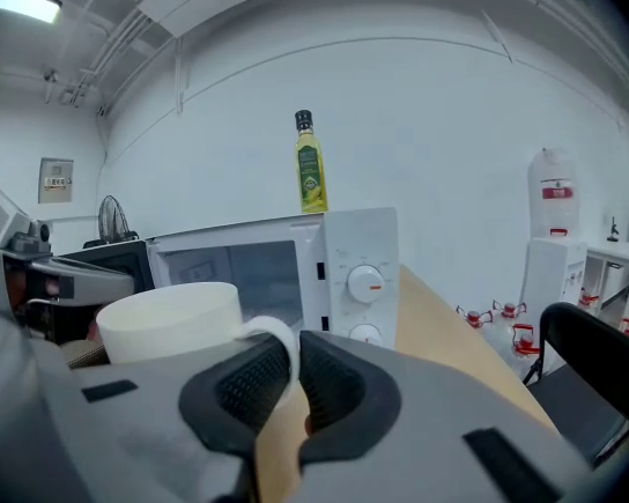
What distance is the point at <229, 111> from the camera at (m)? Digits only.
0.843
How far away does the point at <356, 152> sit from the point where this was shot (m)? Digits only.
0.783
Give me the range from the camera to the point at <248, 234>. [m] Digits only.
0.227
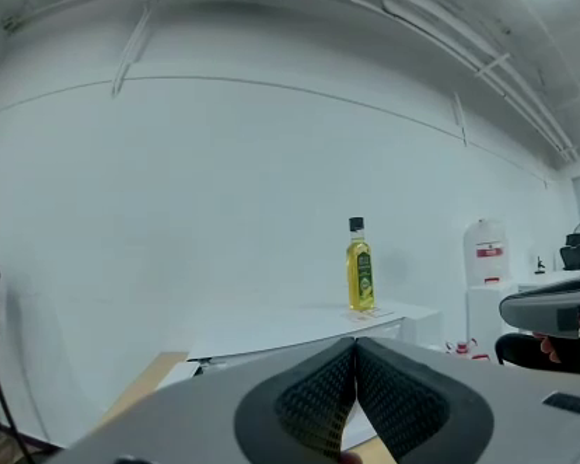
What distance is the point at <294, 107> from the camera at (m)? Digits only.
1.120
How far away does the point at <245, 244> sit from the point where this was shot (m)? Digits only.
0.961
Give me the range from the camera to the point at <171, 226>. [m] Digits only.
0.921
